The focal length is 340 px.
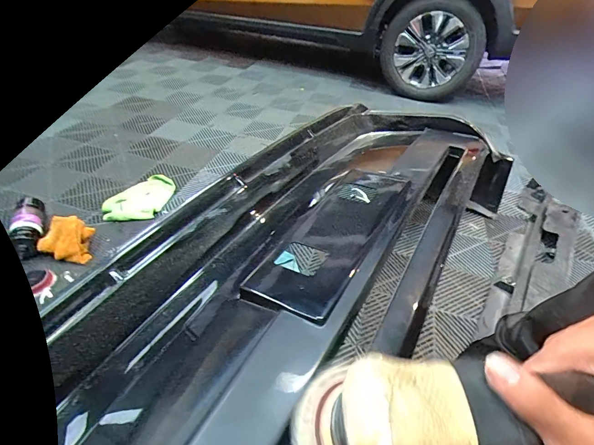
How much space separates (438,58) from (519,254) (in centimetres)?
137.9

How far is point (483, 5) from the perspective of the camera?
5.852 feet

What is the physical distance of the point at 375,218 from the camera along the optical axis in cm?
52.5

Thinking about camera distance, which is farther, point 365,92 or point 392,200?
point 365,92

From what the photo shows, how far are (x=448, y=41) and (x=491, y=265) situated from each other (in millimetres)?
1463

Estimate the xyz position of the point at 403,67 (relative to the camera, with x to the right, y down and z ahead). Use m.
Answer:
(0.660, -0.964, 2.123)

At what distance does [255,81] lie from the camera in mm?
2189

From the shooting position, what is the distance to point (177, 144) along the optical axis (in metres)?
1.594

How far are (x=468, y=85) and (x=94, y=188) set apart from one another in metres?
2.446

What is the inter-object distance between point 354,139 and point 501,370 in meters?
0.726

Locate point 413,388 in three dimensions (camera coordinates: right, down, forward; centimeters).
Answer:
(7.0, 10.0, 20.6)

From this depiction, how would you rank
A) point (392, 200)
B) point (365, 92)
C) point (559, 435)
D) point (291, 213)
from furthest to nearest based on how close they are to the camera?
point (365, 92) > point (291, 213) > point (392, 200) > point (559, 435)

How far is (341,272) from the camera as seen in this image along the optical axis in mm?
437

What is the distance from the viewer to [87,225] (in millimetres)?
1126

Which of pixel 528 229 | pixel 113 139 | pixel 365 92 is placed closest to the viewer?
pixel 528 229

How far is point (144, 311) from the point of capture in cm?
43.3

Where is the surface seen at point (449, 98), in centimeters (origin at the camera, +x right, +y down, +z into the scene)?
(106.3, -86.4, 238.5)

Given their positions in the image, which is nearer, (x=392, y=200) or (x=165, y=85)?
(x=392, y=200)

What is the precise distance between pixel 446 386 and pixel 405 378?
30mm

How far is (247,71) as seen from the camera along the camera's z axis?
2.319 metres

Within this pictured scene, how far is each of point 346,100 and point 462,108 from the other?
718 mm

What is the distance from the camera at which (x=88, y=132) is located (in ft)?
5.285

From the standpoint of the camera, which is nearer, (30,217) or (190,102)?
(30,217)
